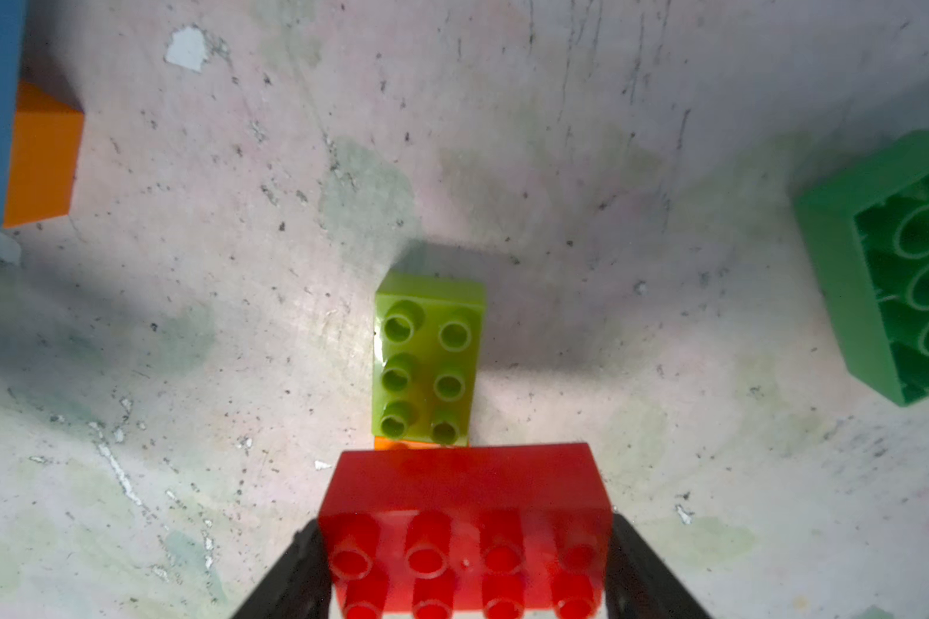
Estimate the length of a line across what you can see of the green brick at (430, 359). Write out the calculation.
Physical size ≈ 2.7 cm
Edge pixels: (374, 353), (476, 365)
Size in pixels = √((476 − 374)² + (365 − 353)²) = 103 px
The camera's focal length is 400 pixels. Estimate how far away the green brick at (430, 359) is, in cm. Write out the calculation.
Depth = focal length × physical size ÷ size in pixels = 400 × 2.7 ÷ 103 = 10.5 cm
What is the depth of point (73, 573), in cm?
19.3
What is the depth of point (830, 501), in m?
0.16
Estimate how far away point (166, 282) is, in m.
0.14
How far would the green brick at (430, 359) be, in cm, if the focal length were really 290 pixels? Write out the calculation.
Depth = focal length × physical size ÷ size in pixels = 290 × 2.7 ÷ 103 = 7.6 cm
